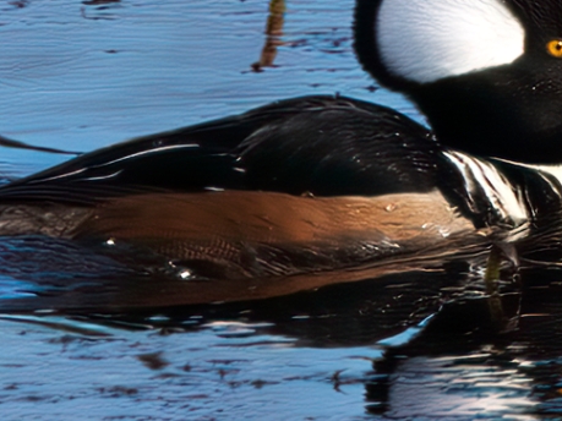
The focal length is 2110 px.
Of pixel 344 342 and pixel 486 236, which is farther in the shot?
pixel 486 236

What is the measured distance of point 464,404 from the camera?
594 cm

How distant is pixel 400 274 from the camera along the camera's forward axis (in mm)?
7378

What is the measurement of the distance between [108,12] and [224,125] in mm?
3011

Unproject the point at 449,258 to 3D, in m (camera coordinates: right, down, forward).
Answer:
(0.61, 0.17, 7.58)

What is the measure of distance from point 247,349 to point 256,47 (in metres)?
3.55

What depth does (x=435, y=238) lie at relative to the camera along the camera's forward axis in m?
7.69

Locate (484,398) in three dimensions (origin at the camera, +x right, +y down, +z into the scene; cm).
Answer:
(58, 53, 599)

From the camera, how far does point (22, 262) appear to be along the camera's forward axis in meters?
7.37

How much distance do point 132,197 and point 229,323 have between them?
0.82m

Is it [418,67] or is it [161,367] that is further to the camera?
[418,67]

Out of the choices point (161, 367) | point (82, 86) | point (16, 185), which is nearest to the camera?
point (161, 367)

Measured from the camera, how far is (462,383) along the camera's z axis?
6139 mm

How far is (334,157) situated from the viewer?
7.45 meters

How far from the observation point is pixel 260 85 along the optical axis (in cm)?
924

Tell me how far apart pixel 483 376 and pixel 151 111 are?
307cm

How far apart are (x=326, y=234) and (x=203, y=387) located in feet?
4.72

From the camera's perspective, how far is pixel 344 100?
7.74 meters

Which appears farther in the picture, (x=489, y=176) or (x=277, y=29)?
(x=277, y=29)

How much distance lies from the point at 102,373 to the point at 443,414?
107cm

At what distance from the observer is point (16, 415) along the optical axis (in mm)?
5878

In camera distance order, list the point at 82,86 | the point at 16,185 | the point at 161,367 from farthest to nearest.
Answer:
the point at 82,86 > the point at 16,185 > the point at 161,367

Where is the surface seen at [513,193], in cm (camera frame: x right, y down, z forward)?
(88, -6, 797)
